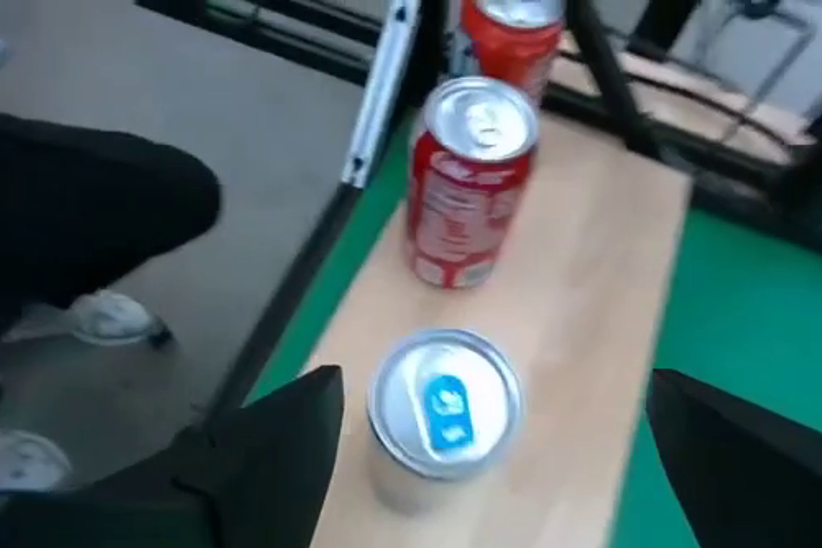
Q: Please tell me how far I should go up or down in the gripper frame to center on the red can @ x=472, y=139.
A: The TCP, moving up or down in the gripper's frame to center on the red can @ x=472, y=139, needs to go 3.9 centimeters up.
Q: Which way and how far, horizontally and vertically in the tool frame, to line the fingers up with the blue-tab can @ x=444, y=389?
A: The gripper should go 1.2 centimeters left and 3.7 centimeters down.
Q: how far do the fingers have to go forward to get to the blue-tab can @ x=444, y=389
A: Approximately 6.5 centimeters.
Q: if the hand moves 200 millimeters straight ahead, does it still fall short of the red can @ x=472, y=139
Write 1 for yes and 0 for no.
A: 0
